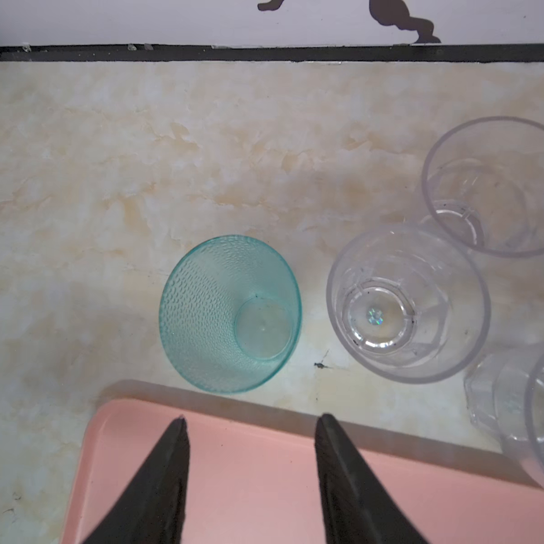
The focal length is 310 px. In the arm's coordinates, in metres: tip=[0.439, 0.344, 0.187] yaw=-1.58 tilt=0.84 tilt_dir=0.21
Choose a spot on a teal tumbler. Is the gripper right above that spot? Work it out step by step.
Teal tumbler: pixel (252, 327)
Spot straight below the gripper: (297, 396)
Offset right in the image ≈ -0.036 m
Offset up in the image ≈ 0.054 m
Image right, in the arm's axes = (cos(yaw), sin(yaw)) = (cos(-1.58), sin(-1.58)) = (-0.009, -1.000)
Image up, in the arm's axes = (-sin(yaw), cos(yaw)) = (1.000, -0.009)
Move = offset right × image right + offset up × image up = -0.036 × (-0.009, -1.000) + 0.054 × (1.000, -0.009) = (0.054, 0.036) m
New position = tip + move = (0.439, 0.344) + (0.054, 0.036) = (0.493, 0.380) m
Distance to move = √(0.054² + 0.036²) = 0.065 m
Lined up (within 0.02 m)? 0.065 ≥ 0.02, so no
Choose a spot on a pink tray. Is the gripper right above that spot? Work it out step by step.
Pink tray: pixel (252, 474)
Spot straight below the gripper: (297, 396)
Offset right in the image ≈ -0.038 m
Offset up in the image ≈ -0.053 m
Image right, in the arm's axes = (cos(yaw), sin(yaw)) = (cos(-1.58), sin(-1.58)) = (-0.009, -1.000)
Image up, in the arm's axes = (-sin(yaw), cos(yaw)) = (1.000, -0.009)
Move = offset right × image right + offset up × image up = -0.038 × (-0.009, -1.000) + (-0.053) × (1.000, -0.009) = (-0.053, 0.038) m
New position = tip + move = (0.439, 0.344) + (-0.053, 0.038) = (0.386, 0.382) m
Distance to move = √((-0.053)² + 0.038²) = 0.065 m
Lined up (within 0.02 m)? 0.065 ≥ 0.02, so no
